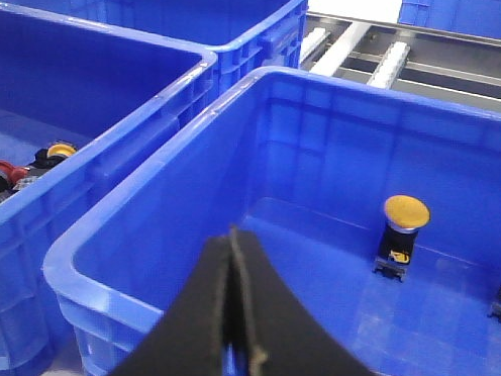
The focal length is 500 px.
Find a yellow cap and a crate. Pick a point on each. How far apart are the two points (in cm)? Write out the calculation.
Yellow cap: pixel (407, 212), depth ≈ 44.1 cm
Crate: pixel (23, 82), depth ≈ 67.5 cm
Gap across the image ≈ 45.3 cm
Depth gap = 67.5 - 44.1 = 23.4 cm
Distance = √(gap across the image² + depth gap²) = √(45.3² + 23.4²) = 51.0 cm
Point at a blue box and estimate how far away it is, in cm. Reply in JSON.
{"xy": [268, 33], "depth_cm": 62.8}
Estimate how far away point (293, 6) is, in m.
0.69
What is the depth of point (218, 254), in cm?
10.1
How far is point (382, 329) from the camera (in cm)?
43.3
